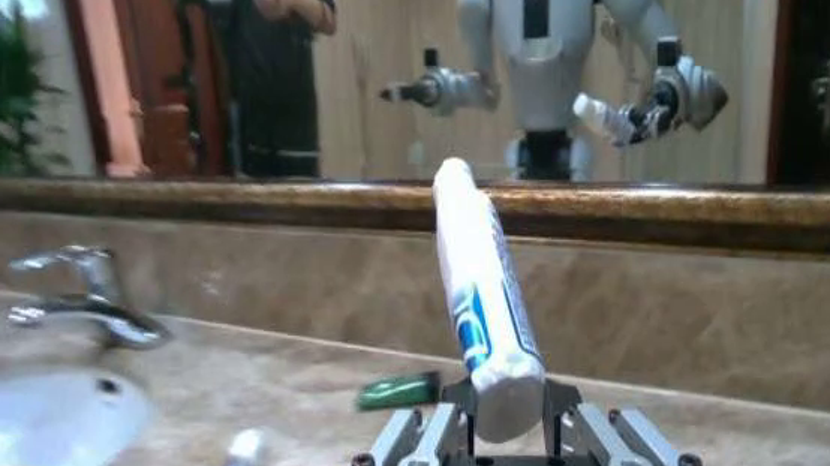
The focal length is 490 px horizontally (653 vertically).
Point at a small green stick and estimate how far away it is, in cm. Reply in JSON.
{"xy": [397, 393], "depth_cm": 56.4}
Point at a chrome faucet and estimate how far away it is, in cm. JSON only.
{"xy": [83, 300], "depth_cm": 68.7}
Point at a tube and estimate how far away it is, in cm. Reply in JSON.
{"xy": [483, 310], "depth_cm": 21.7}
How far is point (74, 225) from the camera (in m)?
0.847
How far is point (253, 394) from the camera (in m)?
0.607
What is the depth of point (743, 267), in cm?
50.7
